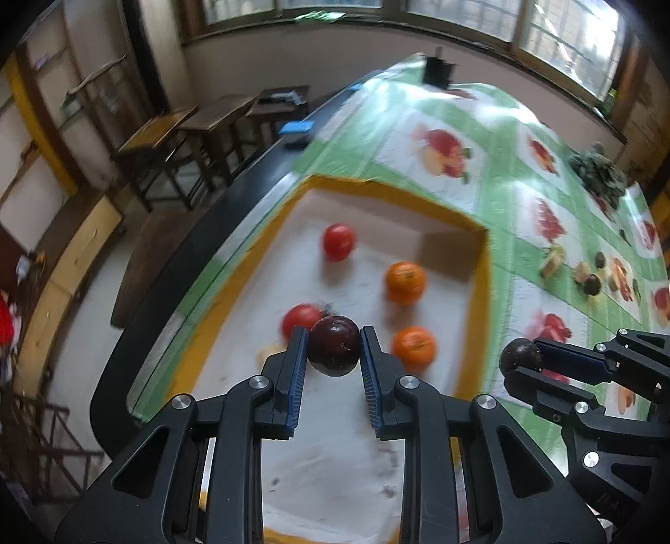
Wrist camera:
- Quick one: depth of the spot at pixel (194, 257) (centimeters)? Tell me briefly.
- It's about 24.3 cm away.
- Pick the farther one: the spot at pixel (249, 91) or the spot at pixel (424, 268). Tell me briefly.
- The spot at pixel (249, 91) is more distant.
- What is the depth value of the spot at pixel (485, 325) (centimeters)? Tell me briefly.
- 16.4 cm from the camera.
